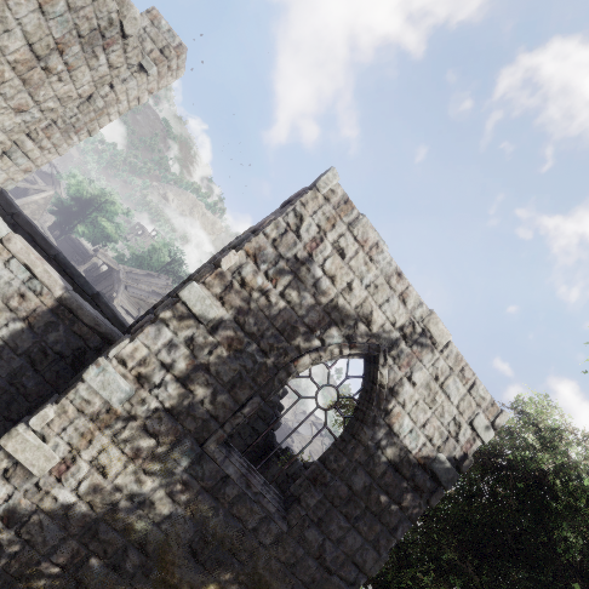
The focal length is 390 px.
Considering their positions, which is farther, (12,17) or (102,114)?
(102,114)

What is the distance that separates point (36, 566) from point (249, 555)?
303cm

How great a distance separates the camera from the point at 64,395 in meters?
5.29

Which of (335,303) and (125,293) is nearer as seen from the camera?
(335,303)

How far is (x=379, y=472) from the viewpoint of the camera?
6940mm

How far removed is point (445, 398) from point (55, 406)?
21.6 feet

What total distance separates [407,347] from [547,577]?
478 cm

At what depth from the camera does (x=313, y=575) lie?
6.50 meters

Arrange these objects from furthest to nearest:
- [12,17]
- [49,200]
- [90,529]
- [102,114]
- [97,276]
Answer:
[97,276] → [49,200] → [102,114] → [12,17] → [90,529]

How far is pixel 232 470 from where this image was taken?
6.00 m

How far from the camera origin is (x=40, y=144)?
9532mm

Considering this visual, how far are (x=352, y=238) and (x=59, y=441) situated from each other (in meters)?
5.44

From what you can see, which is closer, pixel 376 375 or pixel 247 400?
pixel 247 400

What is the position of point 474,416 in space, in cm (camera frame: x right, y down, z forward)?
(353, 240, 765)

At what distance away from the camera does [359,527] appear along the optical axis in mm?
6799

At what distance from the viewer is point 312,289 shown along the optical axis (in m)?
6.51

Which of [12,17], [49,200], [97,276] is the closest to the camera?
[12,17]

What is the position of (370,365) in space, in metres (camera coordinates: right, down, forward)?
(1.37, 1.29, 7.02)

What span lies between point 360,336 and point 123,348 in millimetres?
3863

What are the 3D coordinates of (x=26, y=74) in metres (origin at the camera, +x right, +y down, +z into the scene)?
(-5.35, -4.37, 7.71)

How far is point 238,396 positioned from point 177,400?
3.05ft

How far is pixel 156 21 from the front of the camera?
33.7 ft

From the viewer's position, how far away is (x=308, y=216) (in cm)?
649
